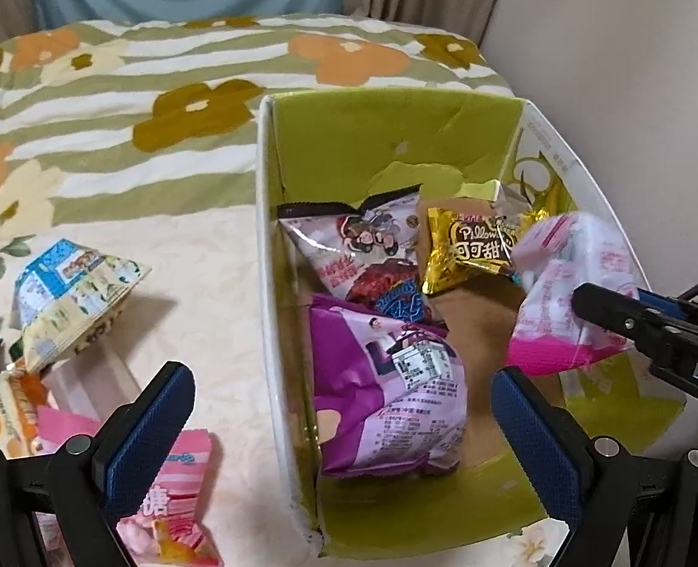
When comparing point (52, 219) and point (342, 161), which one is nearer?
point (342, 161)

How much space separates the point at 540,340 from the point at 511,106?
9.59 inches

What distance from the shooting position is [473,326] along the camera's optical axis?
0.310m

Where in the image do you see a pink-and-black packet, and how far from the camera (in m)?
(356, 249), 0.249 m

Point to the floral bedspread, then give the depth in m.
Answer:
(101,91), 0.663 m

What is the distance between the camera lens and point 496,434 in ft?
0.856

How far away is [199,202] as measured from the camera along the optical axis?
0.563 metres

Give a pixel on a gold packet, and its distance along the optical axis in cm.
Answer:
(472, 249), 29.5 cm

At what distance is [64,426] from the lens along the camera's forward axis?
16.9 centimetres

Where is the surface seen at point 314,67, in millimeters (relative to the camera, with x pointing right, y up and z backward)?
(-79, 504, -769)

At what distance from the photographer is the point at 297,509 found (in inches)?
5.14

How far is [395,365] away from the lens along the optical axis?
0.653ft

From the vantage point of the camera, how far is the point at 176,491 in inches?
7.70

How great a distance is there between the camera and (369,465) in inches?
7.09

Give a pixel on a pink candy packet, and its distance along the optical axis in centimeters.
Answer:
(168, 511), 18.9 centimeters

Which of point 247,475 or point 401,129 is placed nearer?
point 247,475

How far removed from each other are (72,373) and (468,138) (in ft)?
1.303

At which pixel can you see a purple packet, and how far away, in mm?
(392,395), 193 mm

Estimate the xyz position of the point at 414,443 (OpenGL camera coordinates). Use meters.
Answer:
(0.035, -0.086, -0.185)

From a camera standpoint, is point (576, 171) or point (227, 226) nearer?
point (576, 171)

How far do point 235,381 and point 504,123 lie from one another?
33.2 cm

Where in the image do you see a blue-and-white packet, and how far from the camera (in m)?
(71, 299), 0.206 m

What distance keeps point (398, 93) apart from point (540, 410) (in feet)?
0.907
